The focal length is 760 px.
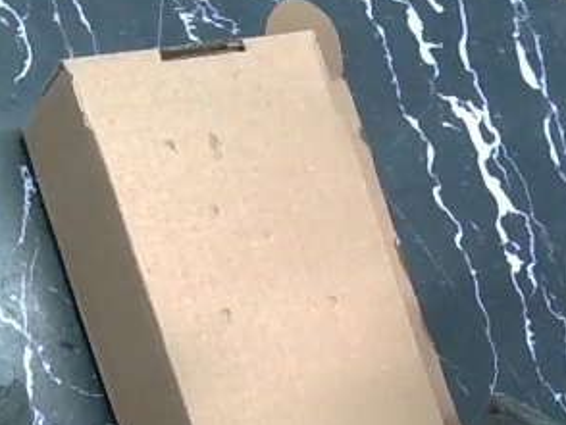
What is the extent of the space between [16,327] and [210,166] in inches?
3.27

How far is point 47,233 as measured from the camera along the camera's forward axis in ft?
0.84

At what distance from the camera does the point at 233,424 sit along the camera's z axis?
8.34 inches

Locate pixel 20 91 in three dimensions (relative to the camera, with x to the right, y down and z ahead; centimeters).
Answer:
(-9.1, -4.1, 26.5)

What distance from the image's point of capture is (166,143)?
8.92 inches

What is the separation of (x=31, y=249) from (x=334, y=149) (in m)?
0.11

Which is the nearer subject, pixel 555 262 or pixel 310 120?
pixel 310 120

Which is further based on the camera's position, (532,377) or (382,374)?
(532,377)

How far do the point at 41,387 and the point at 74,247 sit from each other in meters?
0.05

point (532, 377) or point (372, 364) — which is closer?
point (372, 364)

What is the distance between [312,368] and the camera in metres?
0.23

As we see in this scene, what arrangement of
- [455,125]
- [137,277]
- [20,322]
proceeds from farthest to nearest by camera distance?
[455,125]
[20,322]
[137,277]

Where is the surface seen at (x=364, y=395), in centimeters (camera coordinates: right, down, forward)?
(2.6, 5.9, 23.8)

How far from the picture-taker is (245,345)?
0.724 ft

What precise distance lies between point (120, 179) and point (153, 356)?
0.168ft

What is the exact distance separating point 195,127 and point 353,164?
5.8cm

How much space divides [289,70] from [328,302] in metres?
0.08

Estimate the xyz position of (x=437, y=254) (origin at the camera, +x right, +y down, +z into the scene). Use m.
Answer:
(0.070, 0.020, 0.345)

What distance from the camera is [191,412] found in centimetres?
20.6

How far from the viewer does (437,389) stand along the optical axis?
0.32m

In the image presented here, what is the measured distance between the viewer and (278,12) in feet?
1.09

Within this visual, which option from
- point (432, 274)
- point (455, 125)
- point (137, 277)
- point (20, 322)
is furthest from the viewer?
point (455, 125)

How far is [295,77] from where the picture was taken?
25.8 cm
